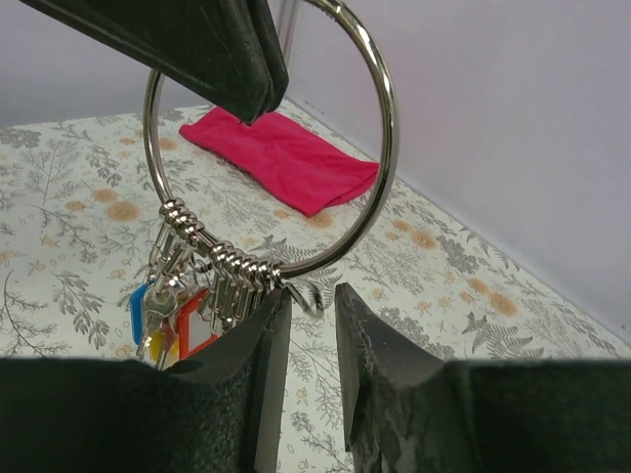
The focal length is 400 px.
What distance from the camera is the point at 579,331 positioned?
558mm

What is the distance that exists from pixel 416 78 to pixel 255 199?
0.364 meters

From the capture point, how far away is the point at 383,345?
0.287 feet

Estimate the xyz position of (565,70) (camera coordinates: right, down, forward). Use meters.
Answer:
(0.343, -0.228, 0.546)

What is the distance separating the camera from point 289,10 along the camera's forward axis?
84.5cm

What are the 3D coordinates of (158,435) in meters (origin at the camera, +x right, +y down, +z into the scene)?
(-0.013, 0.017, 0.034)

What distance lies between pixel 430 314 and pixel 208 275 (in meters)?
0.400

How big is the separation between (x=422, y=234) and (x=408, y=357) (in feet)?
1.895

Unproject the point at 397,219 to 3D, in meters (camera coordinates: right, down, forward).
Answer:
(0.134, -0.027, 0.653)

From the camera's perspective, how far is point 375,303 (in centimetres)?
49.8

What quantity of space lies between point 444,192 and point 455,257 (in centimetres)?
16.5

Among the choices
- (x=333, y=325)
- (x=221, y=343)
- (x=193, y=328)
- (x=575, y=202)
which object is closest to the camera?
(x=221, y=343)

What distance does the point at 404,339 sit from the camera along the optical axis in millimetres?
93

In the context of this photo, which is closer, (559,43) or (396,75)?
(559,43)

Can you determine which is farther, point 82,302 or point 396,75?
point 396,75

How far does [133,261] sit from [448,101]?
55.0cm

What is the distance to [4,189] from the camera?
1.587 feet

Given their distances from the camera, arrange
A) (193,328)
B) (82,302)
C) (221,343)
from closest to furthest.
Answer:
1. (221,343)
2. (193,328)
3. (82,302)

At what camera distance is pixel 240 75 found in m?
0.108

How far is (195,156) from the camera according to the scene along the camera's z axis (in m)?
0.643

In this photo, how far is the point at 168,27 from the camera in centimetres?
10.6

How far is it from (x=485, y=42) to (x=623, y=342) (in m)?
0.485
